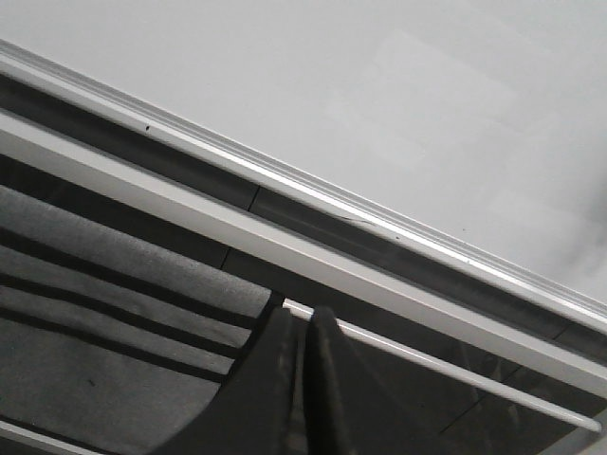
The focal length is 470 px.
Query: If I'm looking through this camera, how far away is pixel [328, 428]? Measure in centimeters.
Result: 6.8 cm or so.
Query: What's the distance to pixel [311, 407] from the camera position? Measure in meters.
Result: I'd estimate 0.091 m.
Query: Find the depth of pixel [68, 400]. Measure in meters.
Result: Pixel [68, 400] sits about 0.434 m away.
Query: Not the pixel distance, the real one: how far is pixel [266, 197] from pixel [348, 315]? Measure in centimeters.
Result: Approximately 11.9 cm.
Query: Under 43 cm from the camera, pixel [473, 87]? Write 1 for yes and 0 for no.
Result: 1
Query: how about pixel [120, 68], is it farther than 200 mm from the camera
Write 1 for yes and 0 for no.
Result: 1
